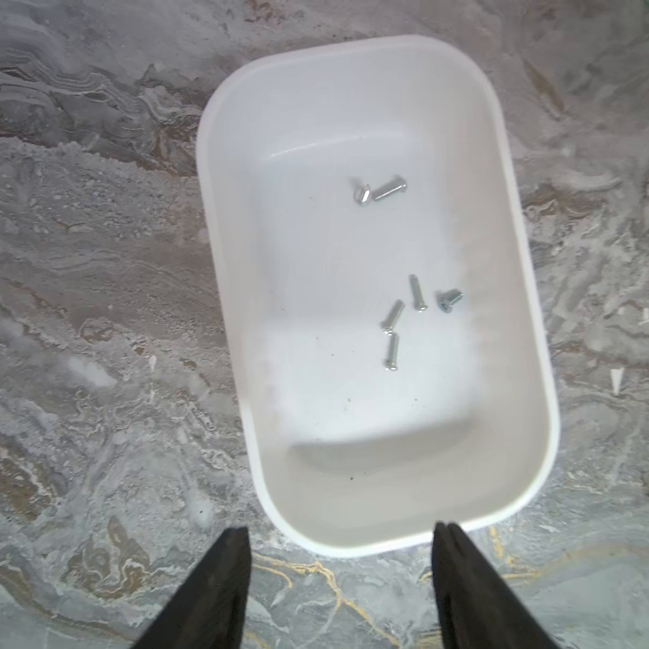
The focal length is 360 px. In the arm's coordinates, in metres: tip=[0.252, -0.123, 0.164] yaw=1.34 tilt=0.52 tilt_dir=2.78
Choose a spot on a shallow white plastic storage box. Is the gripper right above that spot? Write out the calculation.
Shallow white plastic storage box: pixel (380, 454)
Going straight down, the gripper lands at: (324, 423)
Gap right in the picture ≈ 0.036 m
Gap up in the picture ≈ -0.019 m
Picture right, in the arm's axes = (cos(yaw), sin(yaw)) = (cos(1.34), sin(1.34)) = (0.229, 0.973)
Picture up, in the arm's axes = (-sin(yaw), cos(yaw)) = (-0.973, 0.229)
Move = gap right · picture right + gap up · picture up = 0.036 · (0.229, 0.973) + (-0.019) · (-0.973, 0.229) = (0.027, 0.031) m
New position = tip + move = (0.252, -0.123) + (0.027, 0.031) = (0.279, -0.092) m
Length of the move = √(0.027² + 0.031²) = 0.041 m
Lined up (within 0.02 m)? 0.041 ≥ 0.02, so no
